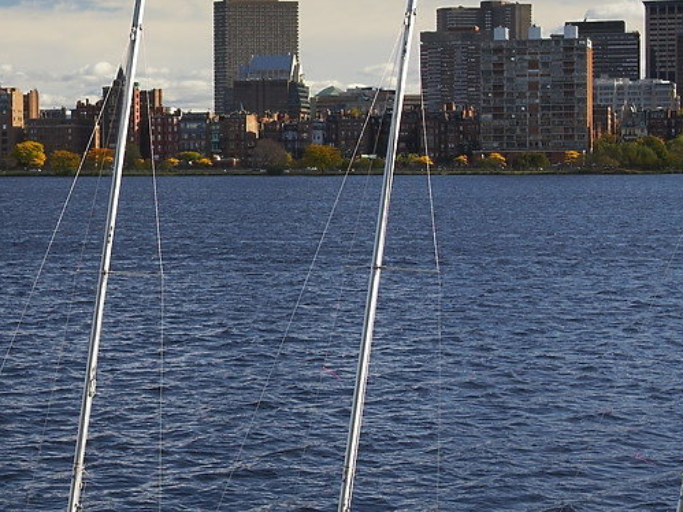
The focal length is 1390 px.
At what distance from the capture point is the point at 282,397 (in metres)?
41.2

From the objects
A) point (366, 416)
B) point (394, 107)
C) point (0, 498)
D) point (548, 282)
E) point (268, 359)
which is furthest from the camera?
point (548, 282)

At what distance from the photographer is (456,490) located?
3144cm

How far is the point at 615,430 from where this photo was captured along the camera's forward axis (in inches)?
1506

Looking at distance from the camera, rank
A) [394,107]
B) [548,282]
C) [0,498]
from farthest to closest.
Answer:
1. [548,282]
2. [0,498]
3. [394,107]

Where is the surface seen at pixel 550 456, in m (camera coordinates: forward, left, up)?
(35.11, -5.01, -4.86)

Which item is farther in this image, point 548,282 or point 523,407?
point 548,282

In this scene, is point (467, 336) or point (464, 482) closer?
point (464, 482)

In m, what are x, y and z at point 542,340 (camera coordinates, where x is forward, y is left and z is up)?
(53.09, -7.33, -3.08)

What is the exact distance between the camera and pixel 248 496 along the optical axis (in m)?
30.8

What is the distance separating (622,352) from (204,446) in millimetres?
20610

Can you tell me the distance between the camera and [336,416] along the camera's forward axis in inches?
1538

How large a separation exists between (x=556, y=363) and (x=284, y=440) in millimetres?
14848

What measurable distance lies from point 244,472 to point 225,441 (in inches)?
119

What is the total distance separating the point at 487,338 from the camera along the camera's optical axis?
52940 mm

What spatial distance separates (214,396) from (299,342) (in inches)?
407

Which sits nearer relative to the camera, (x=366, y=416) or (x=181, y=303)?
(x=366, y=416)

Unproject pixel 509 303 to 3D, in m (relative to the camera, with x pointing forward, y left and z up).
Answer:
(63.60, -7.38, -2.07)

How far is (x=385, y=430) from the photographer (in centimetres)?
3669

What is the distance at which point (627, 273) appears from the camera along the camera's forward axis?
7679 cm

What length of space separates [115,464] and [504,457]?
30.9 ft

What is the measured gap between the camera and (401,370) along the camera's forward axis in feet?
149

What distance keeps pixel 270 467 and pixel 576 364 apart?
1751cm
